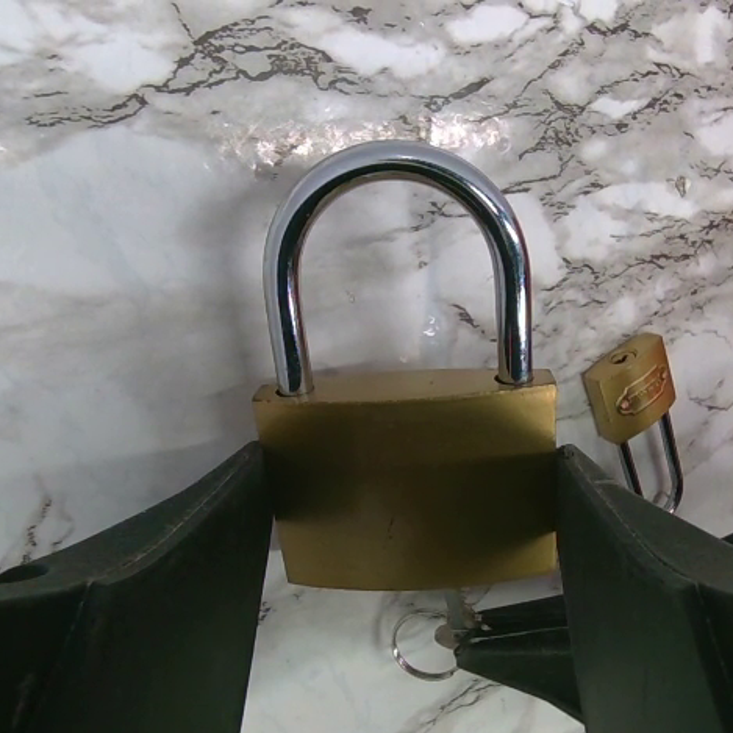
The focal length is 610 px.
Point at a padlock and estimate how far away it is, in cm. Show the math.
Position in the image: (414, 480)
Endpoints: (404, 143), (404, 588)
Span in pixels = 588 - 143 = 445 px
Real span ≈ 9.7 cm
Depth = focal length · real span / span in pixels = 610 · 9.7 / 445 = 13.3 cm
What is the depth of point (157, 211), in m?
0.128
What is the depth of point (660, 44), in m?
0.184
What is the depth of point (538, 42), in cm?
16.3
